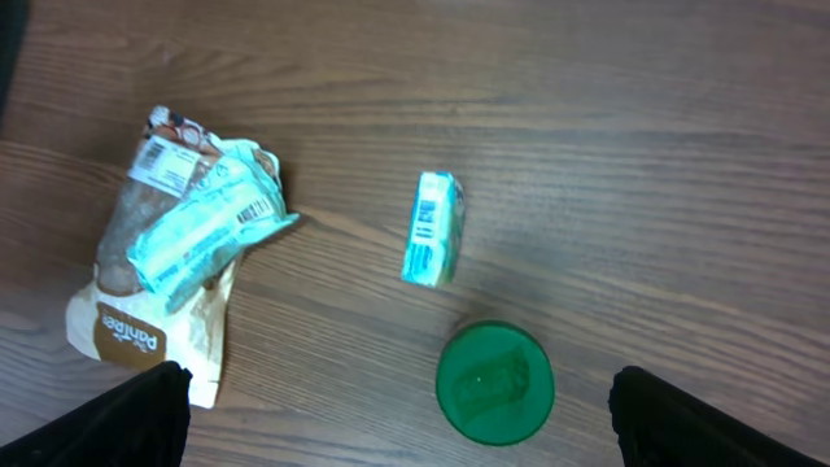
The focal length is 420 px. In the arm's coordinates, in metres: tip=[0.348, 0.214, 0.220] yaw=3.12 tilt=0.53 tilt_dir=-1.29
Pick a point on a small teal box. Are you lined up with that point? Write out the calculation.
Small teal box: at (431, 230)
Where the gripper would land: (463, 299)
Gap right in the image ~ -0.018 m
Gap up in the image ~ 0.049 m
Image right, in the arm's axes = (cos(yaw), sin(yaw)) = (cos(3.12), sin(3.12)) = (-1.000, 0.022)
Image up, in the arm's axes = (-sin(yaw), cos(yaw)) = (-0.022, -1.000)
Move = gap right * image right + gap up * image up = -0.018 * (-1.000, 0.022) + 0.049 * (-0.022, -1.000) = (0.017, -0.049) m
Goal = tip + move = (0.348, 0.214) + (0.017, -0.049) = (0.365, 0.165) m
Distance to move = sqrt(0.017**2 + (-0.049)**2) = 0.052 m
Lined up (within 0.02 m)? 0.052 >= 0.02, so no
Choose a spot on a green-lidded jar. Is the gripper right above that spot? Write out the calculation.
Green-lidded jar: at (493, 382)
Where the gripper would land: (463, 299)
Gap right in the image ~ 0.021 m
Gap up in the image ~ -0.037 m
Image right, in the arm's axes = (cos(yaw), sin(yaw)) = (cos(3.12), sin(3.12)) = (-1.000, 0.022)
Image up, in the arm's axes = (-sin(yaw), cos(yaw)) = (-0.022, -1.000)
Move = gap right * image right + gap up * image up = 0.021 * (-1.000, 0.022) + (-0.037) * (-0.022, -1.000) = (-0.020, 0.037) m
Goal = tip + move = (0.348, 0.214) + (-0.020, 0.037) = (0.328, 0.251) m
Distance to move = sqrt((-0.020)**2 + 0.037**2) = 0.042 m
Lined up (within 0.02 m)? 0.042 >= 0.02, so no
